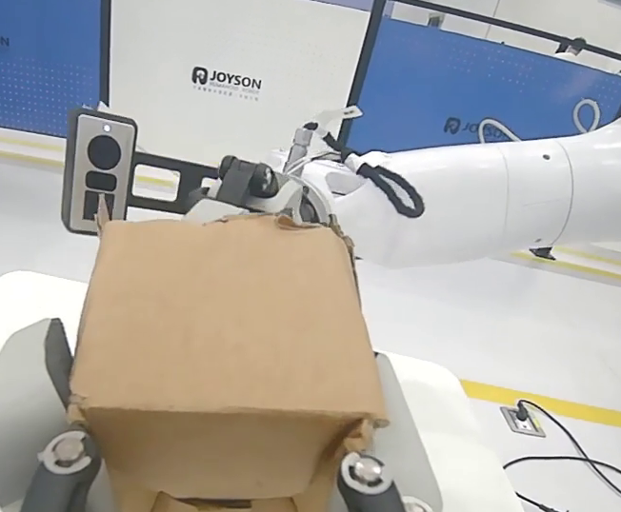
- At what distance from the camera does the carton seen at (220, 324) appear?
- Looks like 0.105 metres.
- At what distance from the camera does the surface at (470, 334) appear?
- Looks like 2.082 metres.
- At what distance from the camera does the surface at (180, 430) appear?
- Looks like 0.091 metres.
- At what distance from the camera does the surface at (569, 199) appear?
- Looks like 0.340 metres.
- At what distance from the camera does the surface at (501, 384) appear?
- Looks like 1.785 metres.
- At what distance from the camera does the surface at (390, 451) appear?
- Looks like 0.100 metres.
